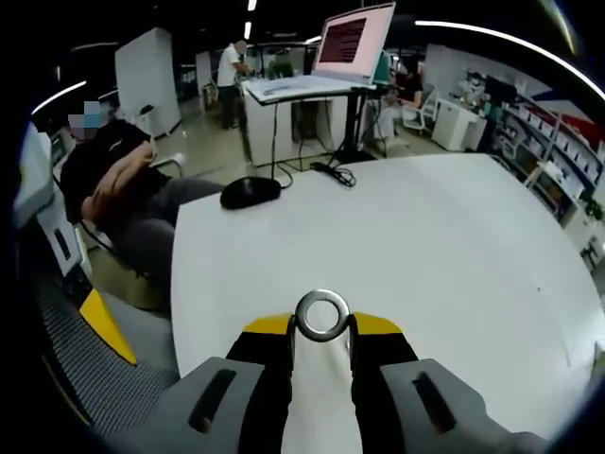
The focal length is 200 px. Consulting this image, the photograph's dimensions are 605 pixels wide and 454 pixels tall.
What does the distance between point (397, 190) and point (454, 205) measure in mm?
139

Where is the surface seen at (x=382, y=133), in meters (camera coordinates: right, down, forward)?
(0.752, -1.060, 2.049)

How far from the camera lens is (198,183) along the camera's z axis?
0.712 meters

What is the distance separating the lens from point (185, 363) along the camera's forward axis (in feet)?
0.502

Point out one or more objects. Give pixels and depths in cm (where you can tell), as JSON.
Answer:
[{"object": "seated person", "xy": [123, 180]}, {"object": "black mouse", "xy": [250, 191], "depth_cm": 33.3}, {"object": "washer", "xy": [320, 316], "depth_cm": 21.2}]

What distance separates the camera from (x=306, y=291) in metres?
0.234

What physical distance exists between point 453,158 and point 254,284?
71.5cm

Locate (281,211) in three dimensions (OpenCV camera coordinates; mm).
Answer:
(-60, -25, 333)

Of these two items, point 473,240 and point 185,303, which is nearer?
point 185,303

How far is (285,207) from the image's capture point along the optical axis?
13.34 inches

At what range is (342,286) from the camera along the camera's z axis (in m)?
0.240

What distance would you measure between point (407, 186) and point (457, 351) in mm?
338

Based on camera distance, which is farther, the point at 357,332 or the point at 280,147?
the point at 280,147

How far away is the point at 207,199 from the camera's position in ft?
1.166

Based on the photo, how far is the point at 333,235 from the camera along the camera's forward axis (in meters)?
0.299

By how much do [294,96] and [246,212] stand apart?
0.241 metres

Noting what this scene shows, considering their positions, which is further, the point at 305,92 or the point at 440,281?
the point at 305,92

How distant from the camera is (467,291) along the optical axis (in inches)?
8.84
